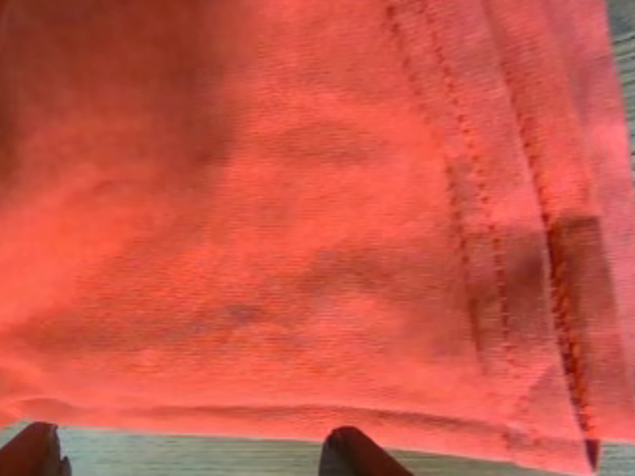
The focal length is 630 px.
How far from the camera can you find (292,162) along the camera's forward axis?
0.125 m

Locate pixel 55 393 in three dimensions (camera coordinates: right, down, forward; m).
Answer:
(-0.072, 0.043, 0.164)

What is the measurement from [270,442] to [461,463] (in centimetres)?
5.0

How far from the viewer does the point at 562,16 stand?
0.110m

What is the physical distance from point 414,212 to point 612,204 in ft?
0.112

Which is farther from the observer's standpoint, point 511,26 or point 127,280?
point 127,280

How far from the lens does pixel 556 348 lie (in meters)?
0.138

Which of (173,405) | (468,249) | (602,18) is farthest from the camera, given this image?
(173,405)

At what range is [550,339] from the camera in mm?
137

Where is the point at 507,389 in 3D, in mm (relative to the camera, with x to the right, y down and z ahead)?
(39, 32, 144)

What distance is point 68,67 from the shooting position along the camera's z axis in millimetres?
118

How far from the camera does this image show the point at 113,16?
11.4 centimetres

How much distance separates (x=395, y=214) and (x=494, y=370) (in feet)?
0.132

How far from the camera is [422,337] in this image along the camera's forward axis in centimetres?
14.0

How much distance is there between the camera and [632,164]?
12.4cm

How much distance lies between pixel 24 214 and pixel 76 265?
17mm

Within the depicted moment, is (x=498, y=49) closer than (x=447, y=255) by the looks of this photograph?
Yes

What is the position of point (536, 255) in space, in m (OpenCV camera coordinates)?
(0.041, 0.003, 0.131)

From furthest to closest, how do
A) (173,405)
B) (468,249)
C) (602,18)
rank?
1. (173,405)
2. (468,249)
3. (602,18)

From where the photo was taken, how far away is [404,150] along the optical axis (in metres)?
0.123

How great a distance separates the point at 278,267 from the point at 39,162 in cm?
5.6

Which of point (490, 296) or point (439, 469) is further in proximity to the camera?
point (439, 469)

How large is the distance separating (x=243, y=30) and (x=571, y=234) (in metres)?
0.072
